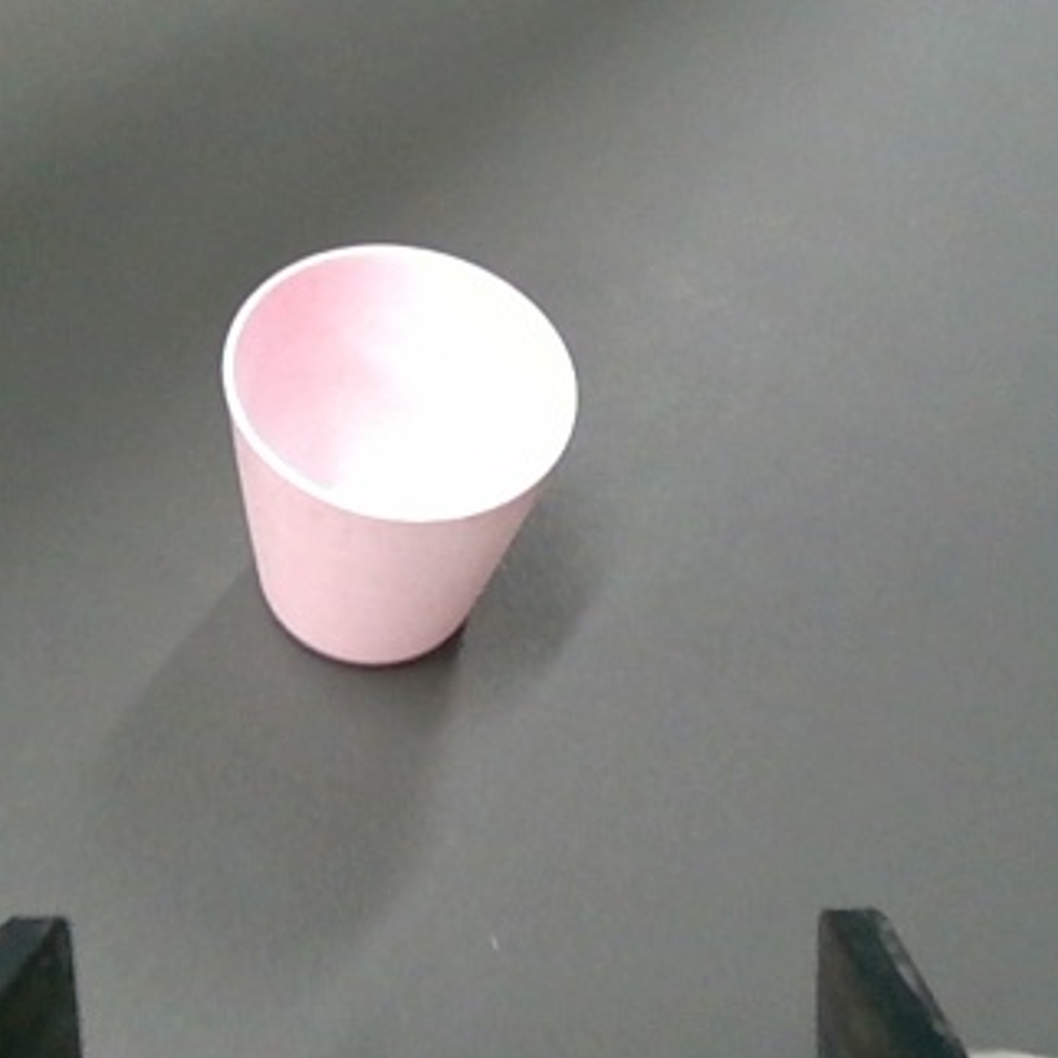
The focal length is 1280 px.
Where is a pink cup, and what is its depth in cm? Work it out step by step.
Position in the image: (402, 389)
Opposite edges: (270, 604), (470, 264)
Span in pixels = √((470 − 270)² + (604 − 264)²) = 394 px
Real span ≈ 9.4 cm
Depth = focal length × real span / span in pixels = 1280 × 9.4 / 394 = 30.5 cm
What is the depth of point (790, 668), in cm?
34.5
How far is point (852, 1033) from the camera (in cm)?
13.4
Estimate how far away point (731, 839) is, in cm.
31.2
